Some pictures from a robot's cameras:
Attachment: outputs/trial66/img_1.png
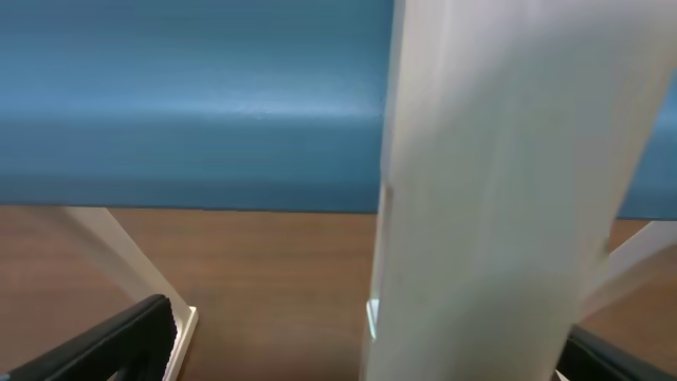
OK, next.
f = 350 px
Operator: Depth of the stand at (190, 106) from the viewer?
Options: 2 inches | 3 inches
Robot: 3 inches
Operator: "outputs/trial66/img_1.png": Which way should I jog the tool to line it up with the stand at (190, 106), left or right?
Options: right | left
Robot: left
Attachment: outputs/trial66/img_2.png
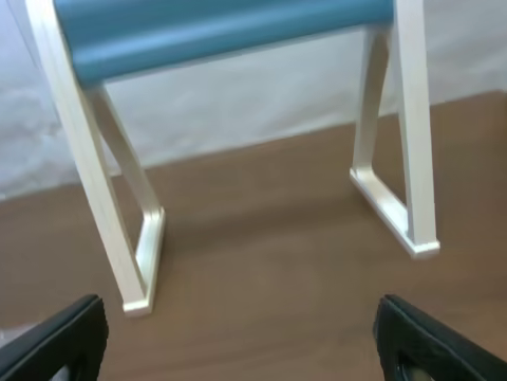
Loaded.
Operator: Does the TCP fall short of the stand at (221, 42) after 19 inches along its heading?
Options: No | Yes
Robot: No
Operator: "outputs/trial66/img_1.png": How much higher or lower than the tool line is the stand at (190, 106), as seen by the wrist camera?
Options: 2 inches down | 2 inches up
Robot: 2 inches up
